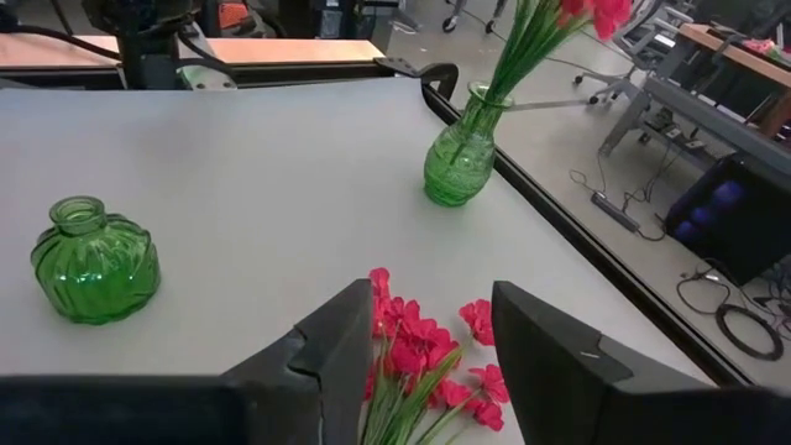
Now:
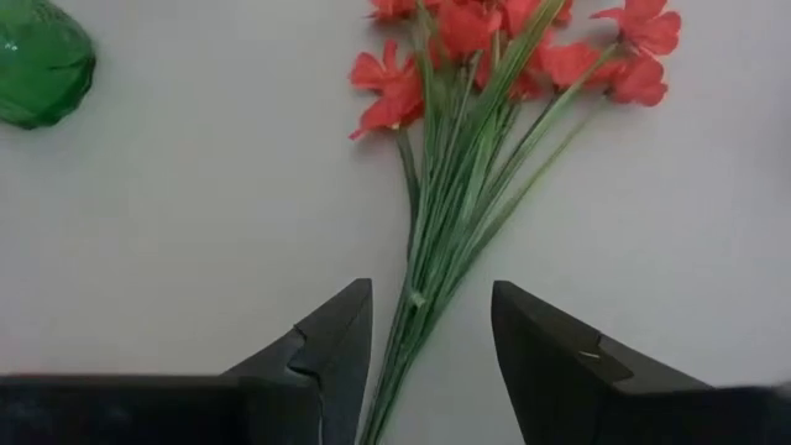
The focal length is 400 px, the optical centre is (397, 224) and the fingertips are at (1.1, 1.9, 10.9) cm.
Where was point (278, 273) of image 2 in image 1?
out of view
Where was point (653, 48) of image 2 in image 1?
[498, 397]
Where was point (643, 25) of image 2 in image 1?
[493, 383]
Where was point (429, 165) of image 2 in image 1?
[370, 434]
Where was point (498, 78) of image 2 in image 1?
[419, 392]
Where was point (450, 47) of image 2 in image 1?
[395, 366]
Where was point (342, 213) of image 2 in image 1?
out of view
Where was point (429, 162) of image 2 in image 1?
[369, 432]
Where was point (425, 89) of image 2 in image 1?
[376, 385]
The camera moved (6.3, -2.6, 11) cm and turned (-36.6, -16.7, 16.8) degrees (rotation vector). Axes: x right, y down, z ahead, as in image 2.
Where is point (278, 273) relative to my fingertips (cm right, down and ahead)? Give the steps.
Match in image 1: out of view, so can't triangulate
Depth by eye ~ 17.9 cm
Right of the camera = (x - centre x) * depth / focal length = (278 - 397) * 17.9 / 400 = -5.3 cm
Down from the camera = (y - centre y) * depth / focal length = (273 - 224) * 17.9 / 400 = 2.2 cm
Offset = (right, down, depth) - fingertips = (-5.3, 2.2, 17.9) - (1.1, 1.9, 10.9) = (-6.4, 0.3, 7.0) cm
Between the fingers? no
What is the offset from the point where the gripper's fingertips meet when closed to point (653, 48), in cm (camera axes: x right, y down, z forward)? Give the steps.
Match in image 1: (498, 397)
Lens distortion: small, but the point shifts too little to triangulate reliably
Depth by eye ~ 16.2 cm
Right of the camera ~ 10.5 cm
Down from the camera ~ -7.2 cm
Offset = (right, down, depth) - fingertips = (10.5, -7.2, 16.2) - (1.1, 1.9, 10.9) = (9.4, -9.1, 5.3) cm
Between the fingers? no
